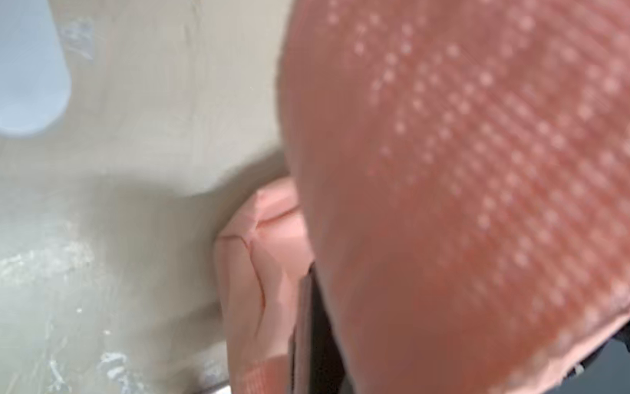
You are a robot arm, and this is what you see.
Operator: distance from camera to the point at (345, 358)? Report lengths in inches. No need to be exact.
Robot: 3
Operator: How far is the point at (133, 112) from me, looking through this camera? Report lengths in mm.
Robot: 251
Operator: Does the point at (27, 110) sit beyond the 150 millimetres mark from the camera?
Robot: Yep.
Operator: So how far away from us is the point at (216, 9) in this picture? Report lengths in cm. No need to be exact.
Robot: 26
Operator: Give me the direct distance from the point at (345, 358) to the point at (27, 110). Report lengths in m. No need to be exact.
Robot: 0.16
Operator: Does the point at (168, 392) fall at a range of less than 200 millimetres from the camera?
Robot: Nope.
